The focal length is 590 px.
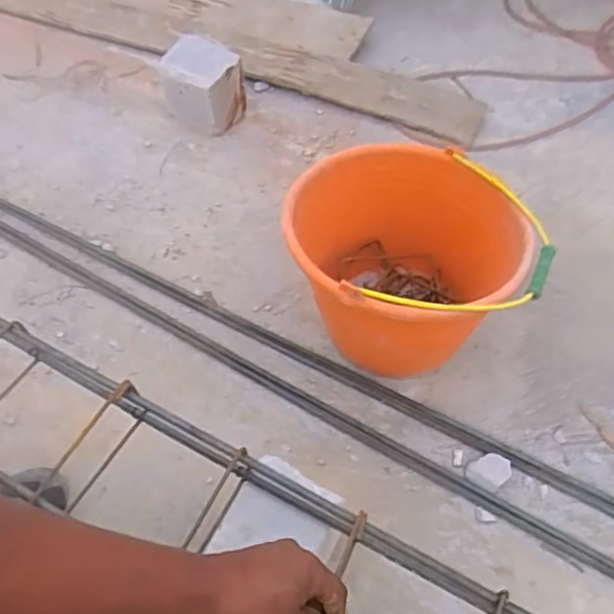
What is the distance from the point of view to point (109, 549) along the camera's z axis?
13.71 inches

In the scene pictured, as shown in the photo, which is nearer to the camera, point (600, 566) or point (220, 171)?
point (600, 566)

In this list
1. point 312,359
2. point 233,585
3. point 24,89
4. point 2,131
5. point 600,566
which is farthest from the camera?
point 24,89

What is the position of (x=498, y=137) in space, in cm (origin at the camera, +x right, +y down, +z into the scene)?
(39.9, -35.0, 122.5)

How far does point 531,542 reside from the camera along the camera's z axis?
706mm

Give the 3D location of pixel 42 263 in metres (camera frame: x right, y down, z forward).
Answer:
(-0.462, -0.074, 1.069)

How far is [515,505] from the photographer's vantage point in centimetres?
73.4

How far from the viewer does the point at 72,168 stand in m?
1.231

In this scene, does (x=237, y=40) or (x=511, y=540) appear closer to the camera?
(x=511, y=540)

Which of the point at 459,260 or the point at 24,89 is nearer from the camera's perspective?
the point at 459,260

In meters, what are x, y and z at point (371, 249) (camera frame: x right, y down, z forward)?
(0.105, -0.091, 0.942)

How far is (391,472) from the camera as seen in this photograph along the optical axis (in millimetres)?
780

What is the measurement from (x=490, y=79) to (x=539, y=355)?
2.594 feet

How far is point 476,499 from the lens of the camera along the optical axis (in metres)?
0.744

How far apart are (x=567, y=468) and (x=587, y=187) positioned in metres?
0.582

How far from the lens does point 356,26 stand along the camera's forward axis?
1.363 meters

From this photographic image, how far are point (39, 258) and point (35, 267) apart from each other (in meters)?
0.018

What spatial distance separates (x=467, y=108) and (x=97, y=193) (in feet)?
2.476

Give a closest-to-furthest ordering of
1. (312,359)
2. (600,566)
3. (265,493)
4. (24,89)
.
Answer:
1. (265,493)
2. (600,566)
3. (312,359)
4. (24,89)

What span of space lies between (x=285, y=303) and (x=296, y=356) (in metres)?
0.112

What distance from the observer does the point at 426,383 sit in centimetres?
86.4

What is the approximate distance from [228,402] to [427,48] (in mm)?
1033

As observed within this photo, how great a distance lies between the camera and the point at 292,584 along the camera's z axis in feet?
1.308
